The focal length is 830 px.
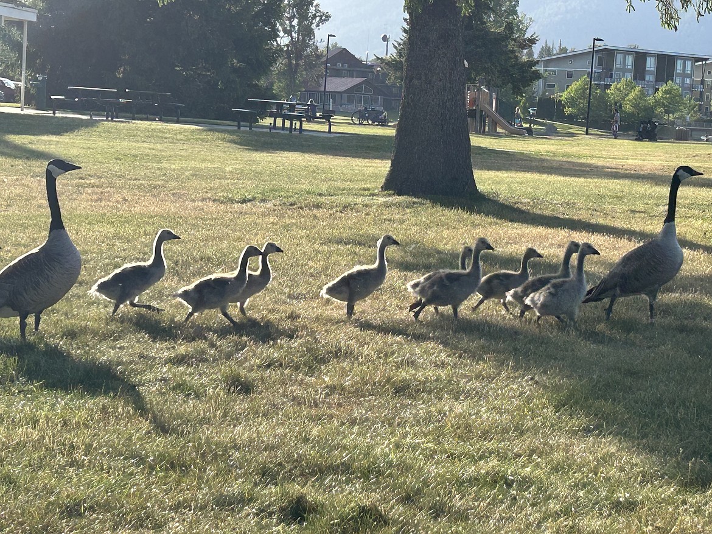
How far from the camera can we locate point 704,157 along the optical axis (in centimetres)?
3888

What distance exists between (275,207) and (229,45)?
114ft

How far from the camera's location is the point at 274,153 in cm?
2731

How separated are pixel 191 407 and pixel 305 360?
4.16 feet

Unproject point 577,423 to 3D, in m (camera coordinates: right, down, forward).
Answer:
(1.44, 1.02, 5.36)

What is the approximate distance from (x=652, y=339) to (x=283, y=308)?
11.2ft

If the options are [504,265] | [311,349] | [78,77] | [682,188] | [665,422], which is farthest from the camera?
[78,77]

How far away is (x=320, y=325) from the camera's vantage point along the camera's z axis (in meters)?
7.47

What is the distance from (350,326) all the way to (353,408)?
80.8 inches

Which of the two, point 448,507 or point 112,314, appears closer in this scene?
point 448,507

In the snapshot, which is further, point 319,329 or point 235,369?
point 319,329

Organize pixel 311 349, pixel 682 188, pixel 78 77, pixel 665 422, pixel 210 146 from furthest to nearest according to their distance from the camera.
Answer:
pixel 78 77, pixel 210 146, pixel 682 188, pixel 311 349, pixel 665 422

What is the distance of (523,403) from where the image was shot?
5688 mm

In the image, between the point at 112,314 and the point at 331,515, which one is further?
the point at 112,314

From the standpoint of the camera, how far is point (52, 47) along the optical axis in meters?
47.4

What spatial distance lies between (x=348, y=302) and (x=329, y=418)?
105 inches

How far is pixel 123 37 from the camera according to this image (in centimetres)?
4600

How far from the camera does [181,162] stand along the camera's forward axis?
22.2m

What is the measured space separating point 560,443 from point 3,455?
322 cm

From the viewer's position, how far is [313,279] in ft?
30.1

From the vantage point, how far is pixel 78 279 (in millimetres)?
8672

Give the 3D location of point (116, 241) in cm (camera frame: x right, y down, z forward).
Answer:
(-313, -33, 1077)

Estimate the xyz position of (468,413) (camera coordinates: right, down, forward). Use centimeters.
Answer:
(74, 97, 545)
